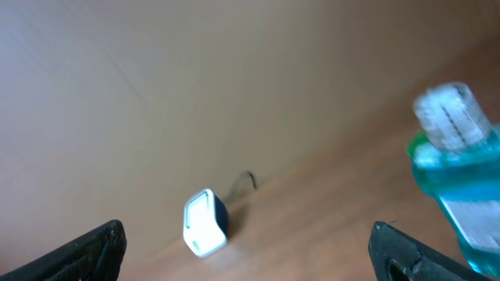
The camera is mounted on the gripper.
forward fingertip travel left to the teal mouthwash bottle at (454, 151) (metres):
0.079
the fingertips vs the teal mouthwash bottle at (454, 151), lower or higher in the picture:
lower
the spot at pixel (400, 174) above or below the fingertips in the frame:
above
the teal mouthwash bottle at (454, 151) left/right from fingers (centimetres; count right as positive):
13.8
